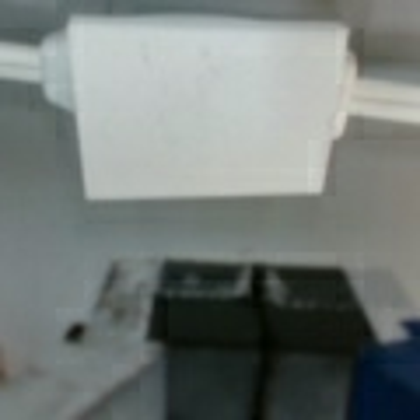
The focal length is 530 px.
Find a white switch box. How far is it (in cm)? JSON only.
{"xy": [204, 106], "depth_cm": 8.9}
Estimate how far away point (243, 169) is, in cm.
9.6
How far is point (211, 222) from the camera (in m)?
0.131
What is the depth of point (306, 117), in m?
0.091
